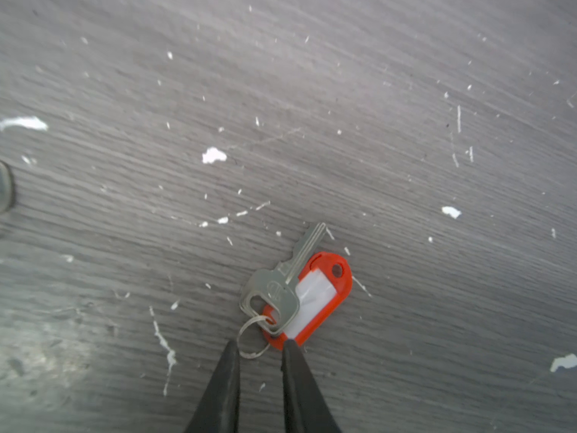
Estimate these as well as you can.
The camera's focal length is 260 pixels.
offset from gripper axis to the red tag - right by 0.027 m; up by 0.007 m
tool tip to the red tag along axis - 0.029 m
